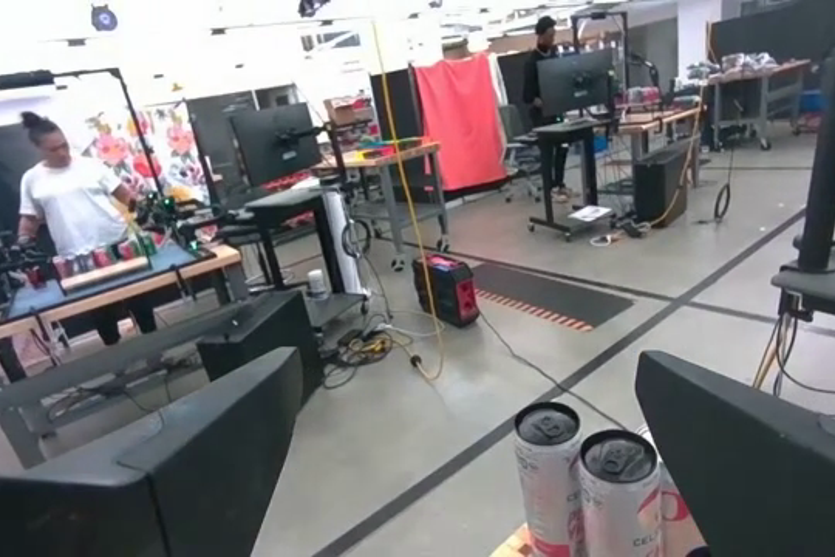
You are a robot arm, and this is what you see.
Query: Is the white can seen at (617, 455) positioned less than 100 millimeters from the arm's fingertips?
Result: Nope
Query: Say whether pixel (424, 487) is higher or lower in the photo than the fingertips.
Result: Lower
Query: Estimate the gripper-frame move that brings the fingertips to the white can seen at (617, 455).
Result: 130 millimeters right, 187 millimeters down, 203 millimeters forward
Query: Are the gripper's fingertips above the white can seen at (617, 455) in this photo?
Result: Yep
